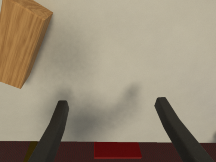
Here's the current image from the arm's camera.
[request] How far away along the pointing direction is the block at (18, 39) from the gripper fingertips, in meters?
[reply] About 0.025m.
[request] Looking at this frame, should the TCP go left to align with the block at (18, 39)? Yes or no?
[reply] Yes.
